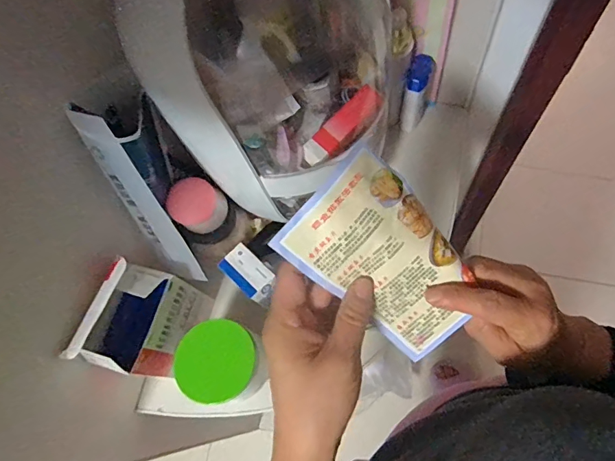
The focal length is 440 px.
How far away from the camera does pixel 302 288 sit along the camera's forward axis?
0.911 ft

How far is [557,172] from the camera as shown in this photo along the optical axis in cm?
133.6

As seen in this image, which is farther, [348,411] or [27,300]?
[27,300]

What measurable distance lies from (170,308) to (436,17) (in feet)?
1.521

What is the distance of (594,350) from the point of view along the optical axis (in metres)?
0.318

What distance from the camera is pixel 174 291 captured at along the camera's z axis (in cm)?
52.3

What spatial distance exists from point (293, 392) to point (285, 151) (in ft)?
0.942

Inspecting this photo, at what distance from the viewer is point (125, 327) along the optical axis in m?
0.478

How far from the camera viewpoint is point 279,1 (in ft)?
1.251

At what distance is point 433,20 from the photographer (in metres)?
0.515

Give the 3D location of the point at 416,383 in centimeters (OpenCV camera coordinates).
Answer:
(30.3, 42.0, 119.3)

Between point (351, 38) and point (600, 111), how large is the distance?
1.319 meters

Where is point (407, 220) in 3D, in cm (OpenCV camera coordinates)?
(6.5, -0.6, 27.7)

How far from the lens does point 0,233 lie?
0.529m

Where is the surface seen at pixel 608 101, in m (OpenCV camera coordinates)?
(0.985, -0.423, 1.326)

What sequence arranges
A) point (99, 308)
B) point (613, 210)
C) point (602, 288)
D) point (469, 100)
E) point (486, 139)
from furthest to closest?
point (613, 210) > point (602, 288) > point (486, 139) > point (469, 100) > point (99, 308)

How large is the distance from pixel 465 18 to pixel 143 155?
406 mm

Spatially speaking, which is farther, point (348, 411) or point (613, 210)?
point (613, 210)

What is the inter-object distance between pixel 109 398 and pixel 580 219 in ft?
4.528

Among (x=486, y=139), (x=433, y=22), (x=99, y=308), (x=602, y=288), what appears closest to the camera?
(x=99, y=308)

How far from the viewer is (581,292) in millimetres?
1194

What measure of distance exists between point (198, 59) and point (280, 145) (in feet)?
0.488

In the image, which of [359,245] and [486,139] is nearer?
[359,245]
